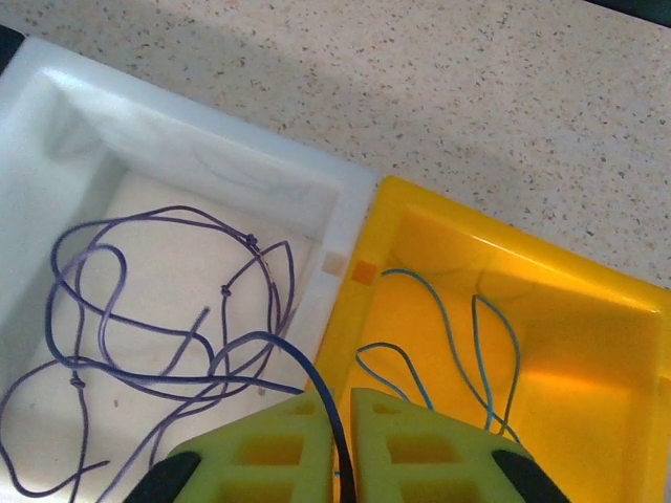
If you cut the picture in two and binned the half with the part of the yellow bin located at column 590, row 414, which half, left or right, did you bin?
right
If this photo were printed on thin paper and viewed from the back against a light, which side would the yellow bin located at column 590, row 414 be on, left or right?
left
